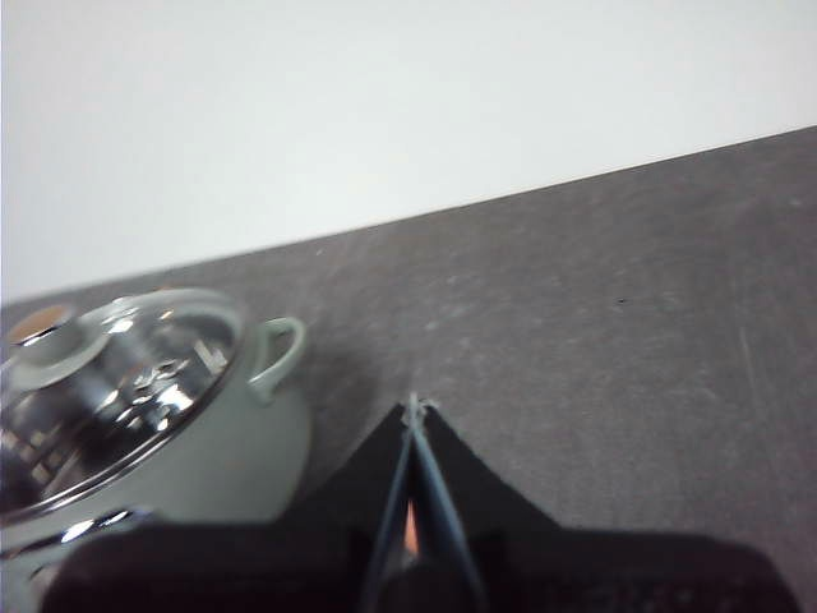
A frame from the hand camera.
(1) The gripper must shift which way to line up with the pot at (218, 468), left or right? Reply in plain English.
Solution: To grasp the pot at (218, 468), the jaws have to slide left.
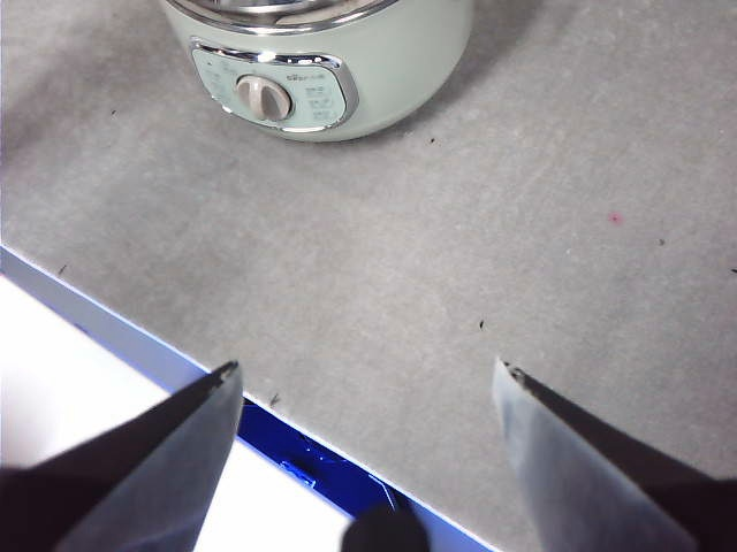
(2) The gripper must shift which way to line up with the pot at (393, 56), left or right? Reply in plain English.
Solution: To grasp the pot at (393, 56), the jaws have to slide right.
